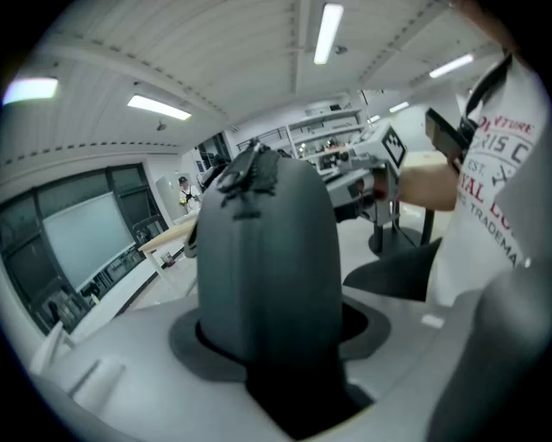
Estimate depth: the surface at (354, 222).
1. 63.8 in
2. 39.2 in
1

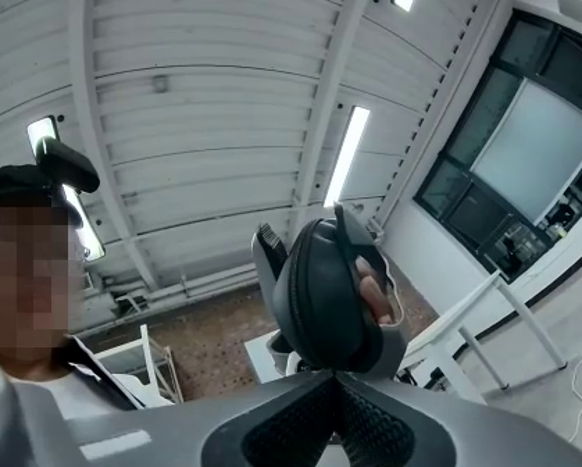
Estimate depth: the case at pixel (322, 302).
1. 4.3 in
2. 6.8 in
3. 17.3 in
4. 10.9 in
1

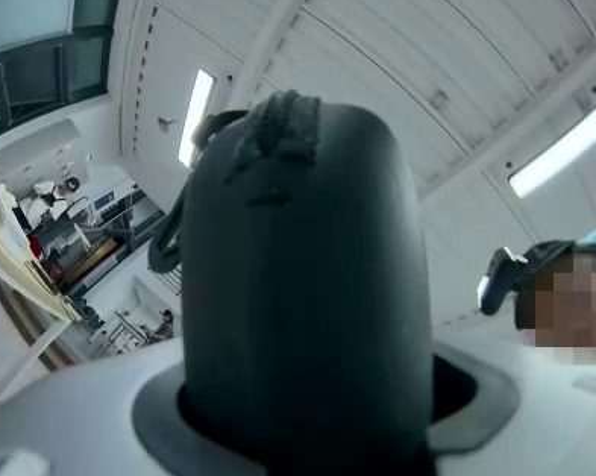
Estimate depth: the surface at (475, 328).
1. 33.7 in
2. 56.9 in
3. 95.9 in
3

